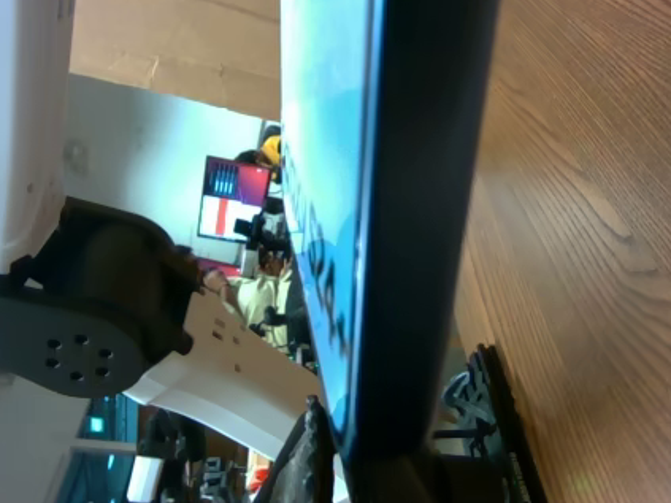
Q1. How far into the scene is the point at (478, 387), counting from the camera in inches? Reply in plain English.
A1. Estimated at 20.0 in.

Q2. Tell me how far it is between the point at (183, 59) and the point at (205, 38). Use inches. Reply in plain English.
A2. They're about 1.7 in apart.

Q3. Quick one: depth of the point at (630, 10) in inches? Reply in plain English.
A3. I'd say 16.7 in.

Q4. What distance separates the point at (183, 59) from the camera in inches? Reply in plain English.
A4. The depth is 26.0 in.

Q5. i need the depth for the point at (116, 64)
Use inches. Reply in plain English.
A5. About 26.2 in from the camera.

